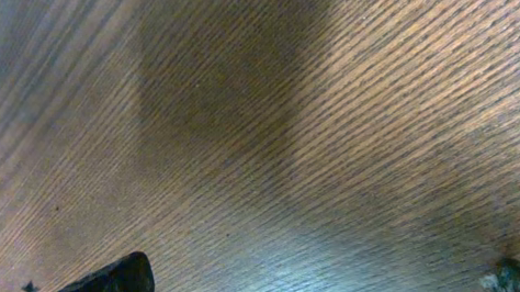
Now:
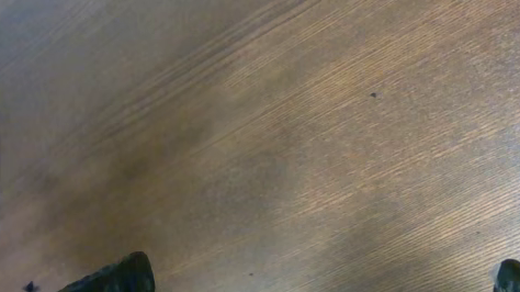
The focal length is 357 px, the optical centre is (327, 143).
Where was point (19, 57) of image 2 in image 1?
out of view
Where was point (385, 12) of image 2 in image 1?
out of view
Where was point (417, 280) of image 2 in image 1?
out of view
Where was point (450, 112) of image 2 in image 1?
out of view
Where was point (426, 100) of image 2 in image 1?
out of view
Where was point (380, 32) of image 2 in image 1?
out of view
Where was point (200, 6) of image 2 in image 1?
out of view
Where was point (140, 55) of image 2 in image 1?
out of view
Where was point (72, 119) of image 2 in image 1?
out of view
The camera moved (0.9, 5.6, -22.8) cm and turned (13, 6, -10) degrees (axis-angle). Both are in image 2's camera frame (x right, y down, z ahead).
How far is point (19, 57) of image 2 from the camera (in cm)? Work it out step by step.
Same point in image 1: out of view, so can't triangulate
Depth by eye: about 48.6 cm
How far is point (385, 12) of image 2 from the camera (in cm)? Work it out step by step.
Same point in image 1: out of view, so can't triangulate
Depth by eye: about 32.0 cm
